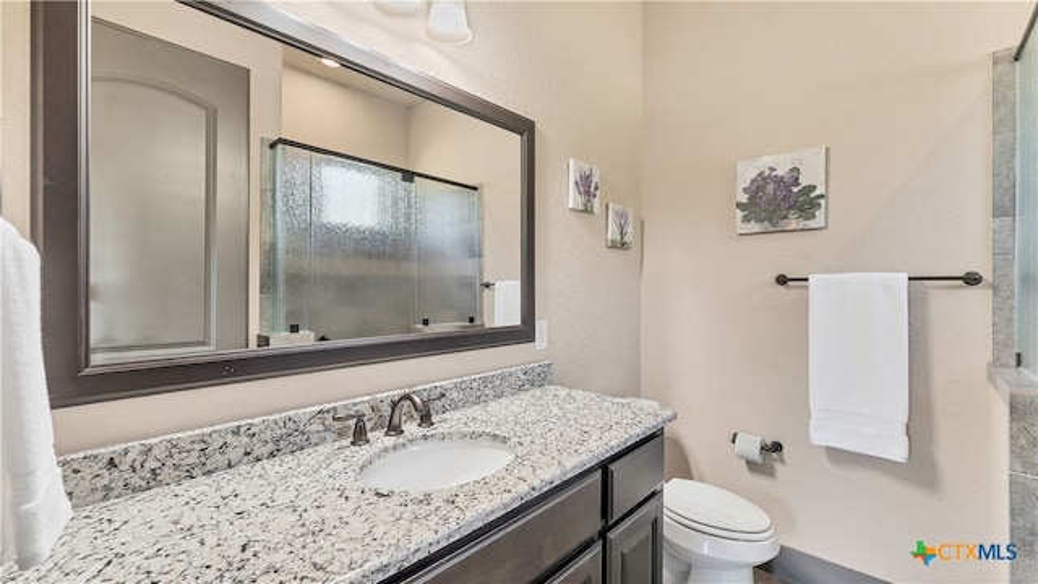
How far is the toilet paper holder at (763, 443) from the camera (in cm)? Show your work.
Edges: (731, 436), (783, 448)
True span: about 22.9 cm
Apparent span = sqrt((783 - 731)^2 + (448 - 436)^2) = 53 px
Focal length: about 440 px
Depth = focal length * true span / apparent span = 440 * 22.9 / 53 = 190.1 cm
